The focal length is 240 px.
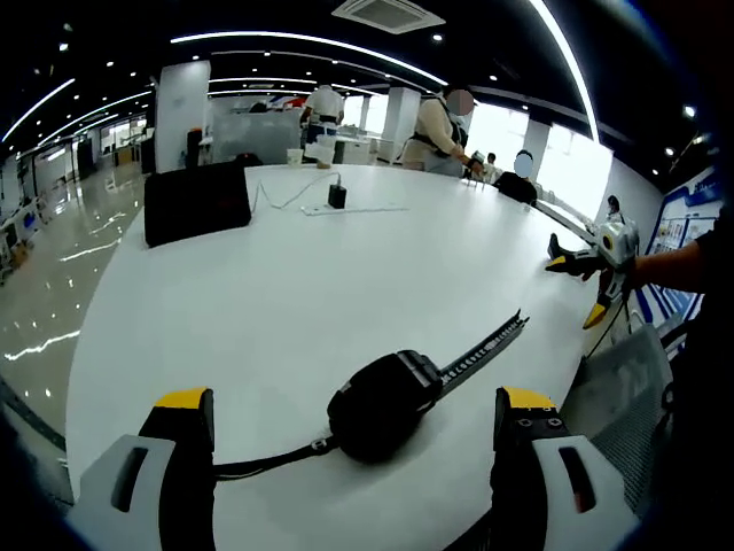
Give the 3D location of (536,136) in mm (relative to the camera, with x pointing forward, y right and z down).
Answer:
(3618, 3884, -3168)

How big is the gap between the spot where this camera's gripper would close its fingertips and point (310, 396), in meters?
0.12

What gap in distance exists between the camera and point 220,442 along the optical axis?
147mm

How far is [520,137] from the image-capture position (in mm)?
3959

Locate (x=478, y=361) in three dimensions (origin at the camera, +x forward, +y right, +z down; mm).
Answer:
(255, 141, 98)

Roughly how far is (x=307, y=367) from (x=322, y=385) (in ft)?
0.08

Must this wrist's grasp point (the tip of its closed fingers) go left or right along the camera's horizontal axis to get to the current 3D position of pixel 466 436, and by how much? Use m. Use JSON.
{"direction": "right", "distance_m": 0.103}

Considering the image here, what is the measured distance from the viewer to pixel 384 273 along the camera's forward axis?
398 mm

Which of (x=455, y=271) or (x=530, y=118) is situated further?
(x=530, y=118)

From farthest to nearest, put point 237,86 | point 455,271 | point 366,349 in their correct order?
point 237,86, point 455,271, point 366,349

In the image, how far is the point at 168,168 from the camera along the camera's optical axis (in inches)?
129.65

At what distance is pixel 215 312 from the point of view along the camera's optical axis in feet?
0.87

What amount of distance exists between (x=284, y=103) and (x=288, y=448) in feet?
21.81

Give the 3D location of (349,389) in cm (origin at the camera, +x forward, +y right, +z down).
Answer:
(14.1, -0.7, 6.9)

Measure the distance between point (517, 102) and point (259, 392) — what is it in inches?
260.58

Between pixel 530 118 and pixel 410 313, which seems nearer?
pixel 410 313

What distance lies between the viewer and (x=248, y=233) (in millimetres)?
435

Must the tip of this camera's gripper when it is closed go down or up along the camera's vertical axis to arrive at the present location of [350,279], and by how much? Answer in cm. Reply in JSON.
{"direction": "up", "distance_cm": 5.8}

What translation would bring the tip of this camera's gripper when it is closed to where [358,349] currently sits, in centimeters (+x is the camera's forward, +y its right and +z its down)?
(15.0, -0.7, 2.1)

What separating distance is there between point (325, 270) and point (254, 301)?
0.12 metres

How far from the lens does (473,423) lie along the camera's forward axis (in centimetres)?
20.3

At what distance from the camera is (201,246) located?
1.222 ft

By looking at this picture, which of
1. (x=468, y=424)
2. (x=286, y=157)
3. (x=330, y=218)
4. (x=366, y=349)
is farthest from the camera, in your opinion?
(x=286, y=157)

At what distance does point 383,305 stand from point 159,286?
34.0 cm

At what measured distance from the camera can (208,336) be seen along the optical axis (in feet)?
0.77

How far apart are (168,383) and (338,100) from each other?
3.19 m

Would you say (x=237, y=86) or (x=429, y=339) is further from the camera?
(x=237, y=86)
